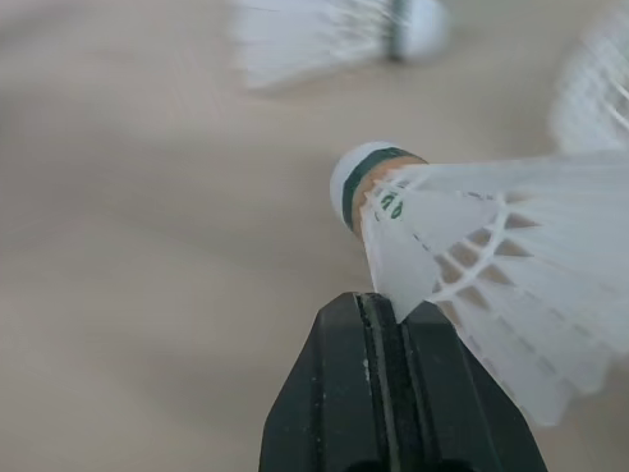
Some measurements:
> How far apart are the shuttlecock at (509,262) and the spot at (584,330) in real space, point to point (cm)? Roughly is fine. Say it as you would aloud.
Two centimetres.
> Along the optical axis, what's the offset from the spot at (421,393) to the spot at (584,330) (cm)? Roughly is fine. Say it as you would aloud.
Four centimetres.
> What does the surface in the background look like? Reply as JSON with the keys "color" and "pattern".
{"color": "beige", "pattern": "plain"}
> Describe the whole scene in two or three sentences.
A dark gripper reaches in from the bottom edge and meets the skirt of a white shuttlecock that has a green band near its rounded tip. Other white shuttlecocks appear blurred toward the top and the right edge. They are all set against a plain beige surface.
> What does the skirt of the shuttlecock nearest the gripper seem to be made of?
White plastic or nylon
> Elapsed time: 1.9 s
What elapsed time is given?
The elapsed time given is 1.9 s.
